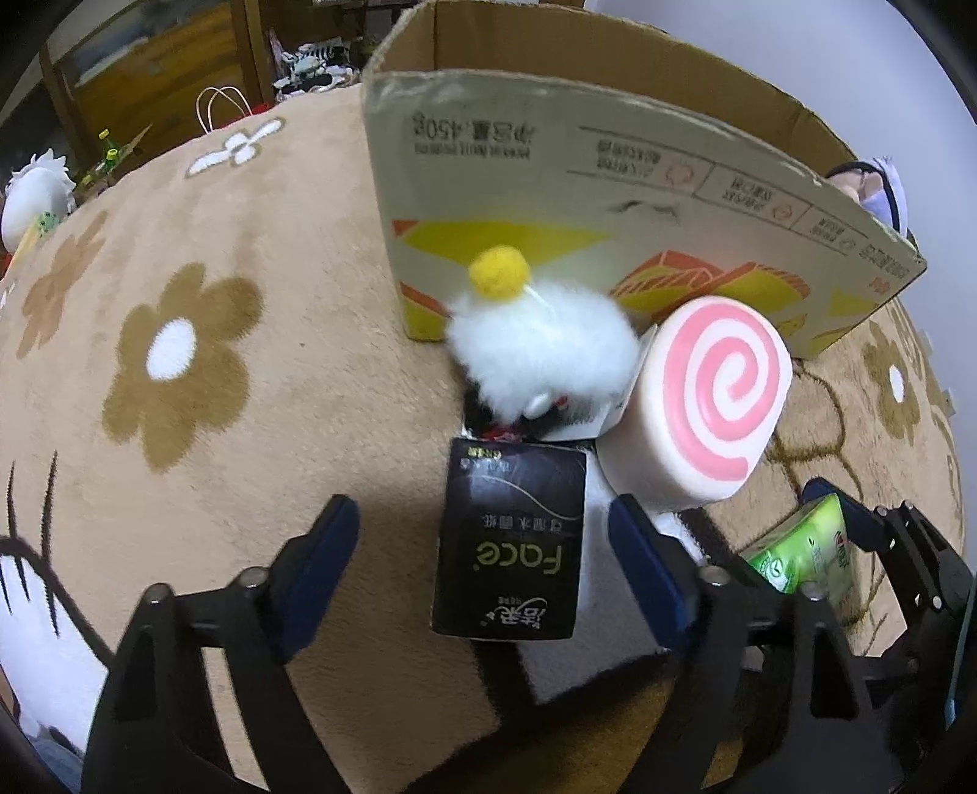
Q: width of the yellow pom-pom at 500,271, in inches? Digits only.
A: 0.6
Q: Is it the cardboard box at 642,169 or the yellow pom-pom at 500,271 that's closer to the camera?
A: cardboard box
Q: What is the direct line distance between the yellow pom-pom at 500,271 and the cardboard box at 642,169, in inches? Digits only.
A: 1.8
